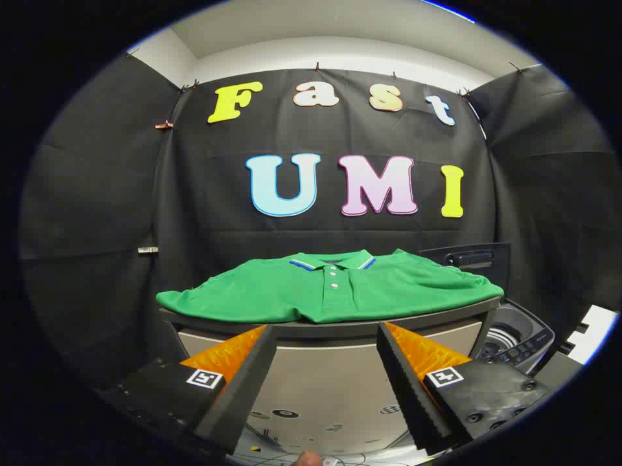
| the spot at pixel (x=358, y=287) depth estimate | 21.8 cm |
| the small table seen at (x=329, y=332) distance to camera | 15.7 cm |
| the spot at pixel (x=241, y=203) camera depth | 87.3 cm |
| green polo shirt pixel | (x=329, y=290) |
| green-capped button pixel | can't see any green-capped button |
